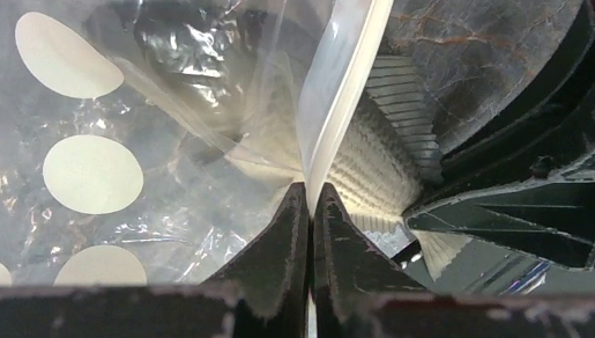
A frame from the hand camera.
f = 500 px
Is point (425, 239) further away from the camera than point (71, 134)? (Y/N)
Y
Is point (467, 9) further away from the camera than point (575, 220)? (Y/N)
Y
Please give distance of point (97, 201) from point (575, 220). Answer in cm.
around 19.6 cm
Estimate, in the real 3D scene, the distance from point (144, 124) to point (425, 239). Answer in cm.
around 14.8 cm
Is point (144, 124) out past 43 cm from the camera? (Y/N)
N
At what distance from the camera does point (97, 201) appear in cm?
around 21.8 cm
